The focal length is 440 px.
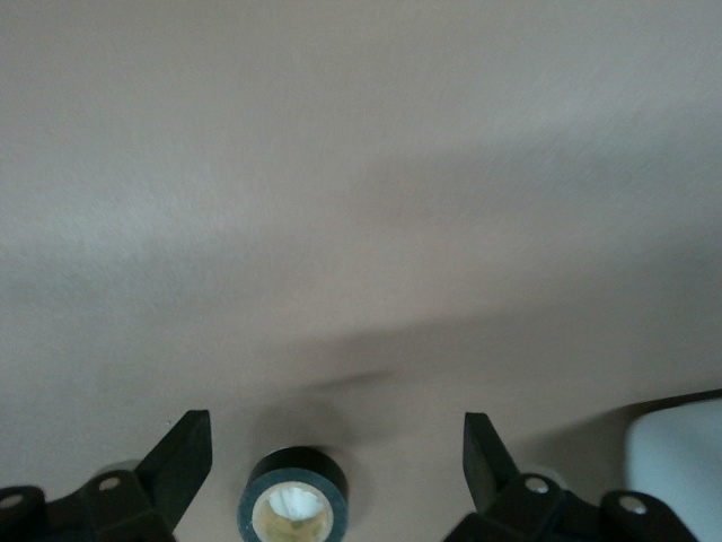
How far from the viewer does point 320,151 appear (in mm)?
188

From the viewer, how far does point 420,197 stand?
7.48 inches

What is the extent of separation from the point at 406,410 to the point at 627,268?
11.9 cm

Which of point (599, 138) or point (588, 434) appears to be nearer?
point (599, 138)

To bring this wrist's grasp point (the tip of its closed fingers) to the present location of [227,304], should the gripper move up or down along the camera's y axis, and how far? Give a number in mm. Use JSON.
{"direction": "up", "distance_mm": 49}

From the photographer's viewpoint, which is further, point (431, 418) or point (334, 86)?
point (431, 418)

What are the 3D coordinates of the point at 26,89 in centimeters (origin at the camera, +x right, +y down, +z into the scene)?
(-14.5, -8.0, 18.6)

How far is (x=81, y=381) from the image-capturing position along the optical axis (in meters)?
0.21

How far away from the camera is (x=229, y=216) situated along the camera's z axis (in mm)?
193

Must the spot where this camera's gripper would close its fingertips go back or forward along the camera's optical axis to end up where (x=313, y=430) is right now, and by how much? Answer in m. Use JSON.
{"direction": "forward", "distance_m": 0.045}

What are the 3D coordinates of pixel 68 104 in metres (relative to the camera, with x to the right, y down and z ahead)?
(-0.128, -0.074, 0.187)

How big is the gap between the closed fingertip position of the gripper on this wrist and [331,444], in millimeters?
50

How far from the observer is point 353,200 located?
19.1cm

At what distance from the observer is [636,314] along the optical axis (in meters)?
0.20

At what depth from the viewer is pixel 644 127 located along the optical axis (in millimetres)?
183

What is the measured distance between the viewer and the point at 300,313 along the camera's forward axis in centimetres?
20.0

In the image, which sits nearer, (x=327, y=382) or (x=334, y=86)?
(x=334, y=86)

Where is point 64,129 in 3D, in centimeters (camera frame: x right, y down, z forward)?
(-13.0, -6.4, 18.8)

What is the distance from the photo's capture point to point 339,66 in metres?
0.18

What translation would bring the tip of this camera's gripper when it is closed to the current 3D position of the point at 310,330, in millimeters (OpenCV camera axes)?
(-14, -37, 37)

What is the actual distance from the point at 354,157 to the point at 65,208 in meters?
0.13

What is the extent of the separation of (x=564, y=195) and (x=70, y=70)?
0.22 metres

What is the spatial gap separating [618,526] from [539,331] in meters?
0.12

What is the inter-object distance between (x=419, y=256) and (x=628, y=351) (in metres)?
0.11

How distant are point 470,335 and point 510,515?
111mm
